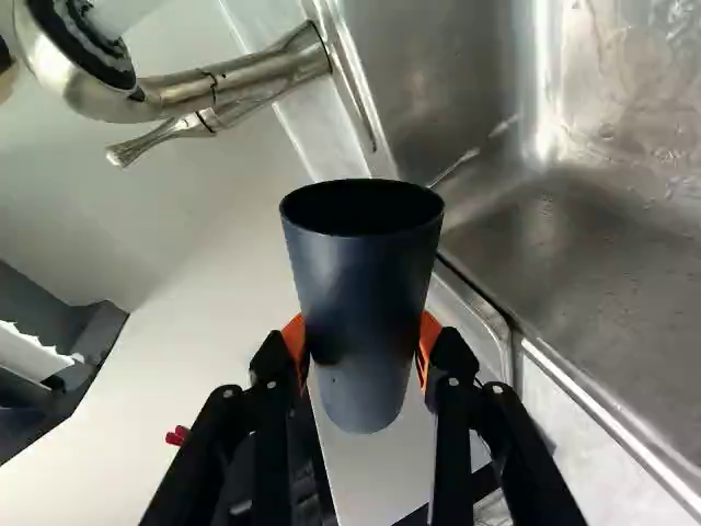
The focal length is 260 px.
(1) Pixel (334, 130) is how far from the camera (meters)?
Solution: About 0.418 meters.
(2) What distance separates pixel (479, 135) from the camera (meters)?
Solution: About 0.350 meters.
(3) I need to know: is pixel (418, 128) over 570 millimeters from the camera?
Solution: No.
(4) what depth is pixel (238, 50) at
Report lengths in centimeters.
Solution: About 34.8 centimeters.
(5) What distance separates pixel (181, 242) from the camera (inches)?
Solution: About 18.0 inches.
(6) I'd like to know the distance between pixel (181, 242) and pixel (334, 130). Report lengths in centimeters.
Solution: About 32.6 centimeters.
